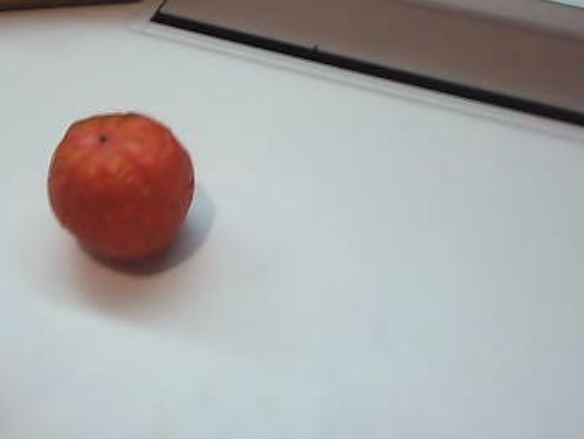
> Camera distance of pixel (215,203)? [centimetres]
About 42.3 cm
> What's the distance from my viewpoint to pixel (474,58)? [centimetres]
About 52.7 cm
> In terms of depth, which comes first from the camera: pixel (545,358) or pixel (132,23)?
Pixel (545,358)
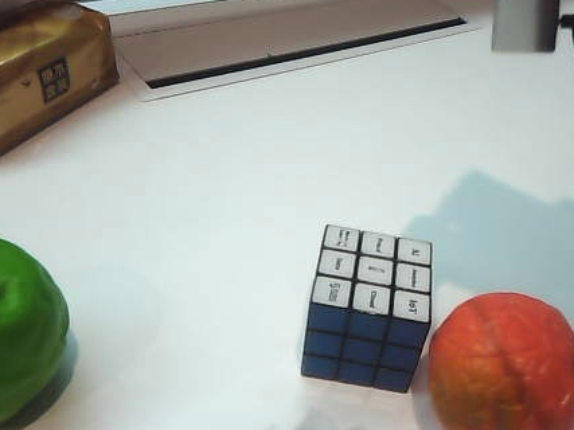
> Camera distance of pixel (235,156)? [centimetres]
About 45.3 cm
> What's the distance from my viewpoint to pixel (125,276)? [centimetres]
About 35.8 cm
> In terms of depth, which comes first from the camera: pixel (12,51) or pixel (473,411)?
Pixel (473,411)
